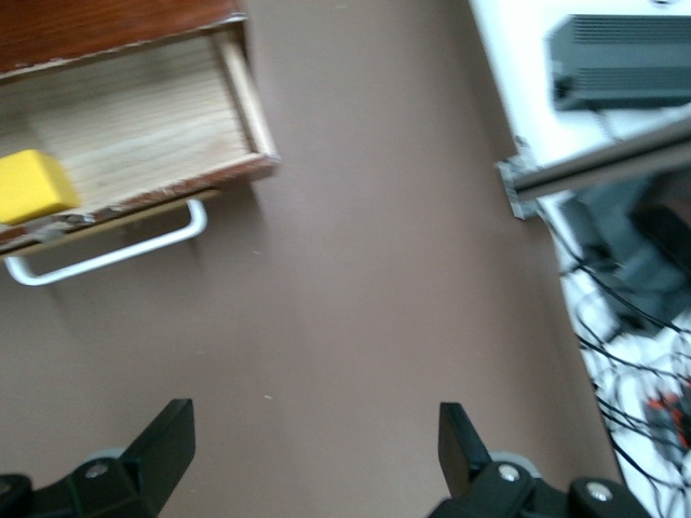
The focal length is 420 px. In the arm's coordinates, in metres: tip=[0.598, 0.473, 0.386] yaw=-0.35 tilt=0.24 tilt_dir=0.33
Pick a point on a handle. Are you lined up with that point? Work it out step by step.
Handle: pixel (17, 264)
Spot straight below the gripper: (280, 318)
Error right in the image ≈ -0.241 m
Error up in the image ≈ 0.068 m
Image right, in the arm's axes = (cos(yaw), sin(yaw)) = (cos(-0.35), sin(-0.35)) = (0.939, -0.343)
Image up, in the arm's axes = (-sin(yaw), cos(yaw)) = (0.343, 0.939)
Move = error right × image right + error up × image up = -0.241 × (0.939, -0.343) + 0.068 × (0.343, 0.939) = (-0.203, 0.147) m
New position = tip + move = (0.598, 0.473) + (-0.203, 0.147) = (0.395, 0.620) m
Distance to move = √((-0.203)² + 0.147²) = 0.251 m
Lined up (within 0.02 m)? 0.251 ≥ 0.02, so no
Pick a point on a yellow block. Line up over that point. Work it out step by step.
Yellow block: pixel (37, 189)
Spot straight below the gripper: (280, 318)
Error right in the image ≈ -0.203 m
Error up in the image ≈ 0.127 m
Image right, in the arm's axes = (cos(yaw), sin(yaw)) = (cos(-0.35), sin(-0.35)) = (0.939, -0.343)
Image up, in the arm's axes = (-sin(yaw), cos(yaw)) = (0.343, 0.939)
Move = error right × image right + error up × image up = -0.203 × (0.939, -0.343) + 0.127 × (0.343, 0.939) = (-0.147, 0.189) m
New position = tip + move = (0.598, 0.473) + (-0.147, 0.189) = (0.451, 0.662) m
Distance to move = √((-0.147)² + 0.189²) = 0.239 m
Lined up to begin with (within 0.02 m)? 0.239 ≥ 0.02, so no
